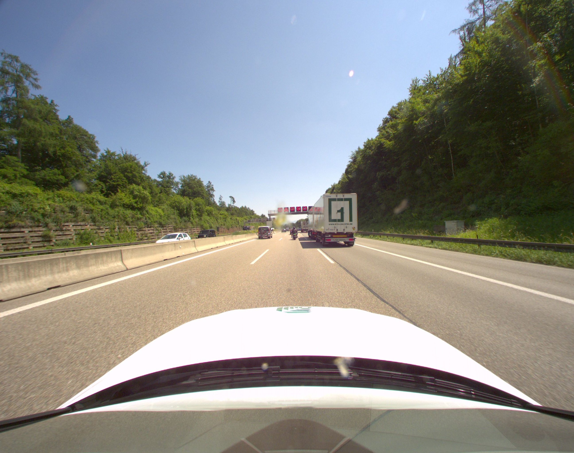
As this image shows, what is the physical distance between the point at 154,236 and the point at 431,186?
52083mm

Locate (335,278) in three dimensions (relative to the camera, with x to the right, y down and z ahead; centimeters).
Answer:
(130, 152, 622)

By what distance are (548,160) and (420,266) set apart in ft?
49.4

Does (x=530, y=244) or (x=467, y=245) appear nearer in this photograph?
(x=530, y=244)

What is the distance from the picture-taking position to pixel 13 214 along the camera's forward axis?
75.4 ft

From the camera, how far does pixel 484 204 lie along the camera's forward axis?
60.4 ft

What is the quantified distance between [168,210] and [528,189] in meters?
61.0

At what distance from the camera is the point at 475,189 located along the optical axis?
72.8 ft

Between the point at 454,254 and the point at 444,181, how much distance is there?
22.5 m

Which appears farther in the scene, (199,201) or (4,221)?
(199,201)

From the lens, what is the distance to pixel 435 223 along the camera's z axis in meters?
20.7

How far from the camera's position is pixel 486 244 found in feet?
36.2

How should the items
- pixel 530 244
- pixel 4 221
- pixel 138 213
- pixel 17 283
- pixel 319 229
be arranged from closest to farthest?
pixel 17 283
pixel 530 244
pixel 319 229
pixel 4 221
pixel 138 213

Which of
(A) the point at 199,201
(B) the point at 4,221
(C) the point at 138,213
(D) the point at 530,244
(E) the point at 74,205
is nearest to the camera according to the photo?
(D) the point at 530,244

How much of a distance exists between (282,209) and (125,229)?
39354 millimetres

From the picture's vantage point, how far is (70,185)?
4630 cm

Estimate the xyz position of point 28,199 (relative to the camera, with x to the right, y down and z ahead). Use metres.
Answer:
(-30.32, -2.91, 24.75)

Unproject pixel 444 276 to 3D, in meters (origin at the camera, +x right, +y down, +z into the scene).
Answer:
(4.50, 1.47, 6.30)

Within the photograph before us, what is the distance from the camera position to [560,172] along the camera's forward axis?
14741 mm

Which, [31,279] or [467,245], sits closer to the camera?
[31,279]

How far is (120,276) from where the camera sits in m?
7.04

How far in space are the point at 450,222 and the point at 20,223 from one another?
42.4m

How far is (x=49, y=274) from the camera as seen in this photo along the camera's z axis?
5.74 m
